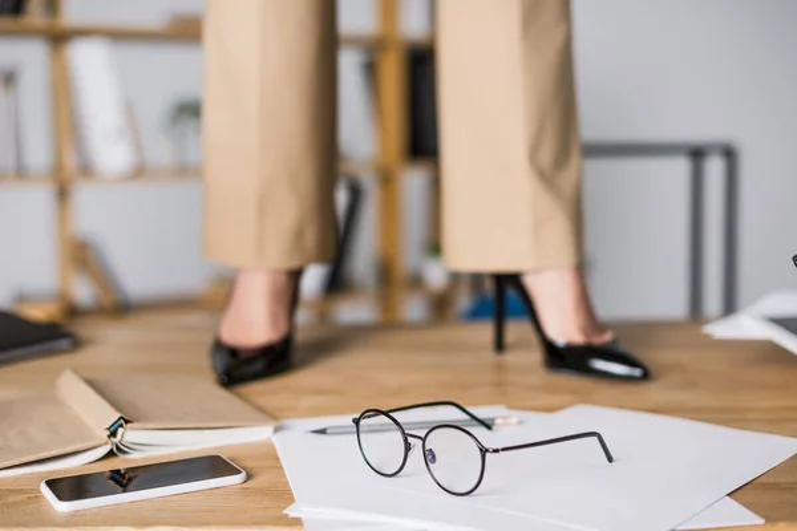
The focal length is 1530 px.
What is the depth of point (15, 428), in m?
1.122
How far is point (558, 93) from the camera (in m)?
1.393
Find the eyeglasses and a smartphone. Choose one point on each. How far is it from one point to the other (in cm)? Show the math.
Eyeglasses: at (437, 446), depth ≈ 108.1 cm
Smartphone: at (141, 482), depth ≈ 102.6 cm
Difference in the image plane ≈ 20.0 cm
Depth difference = 108.1 - 102.6 = 5.5 cm
Distance = √(difference in the image plane² + depth difference²) = √(20.0² + 5.5²) = 20.7 cm
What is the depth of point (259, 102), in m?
1.378
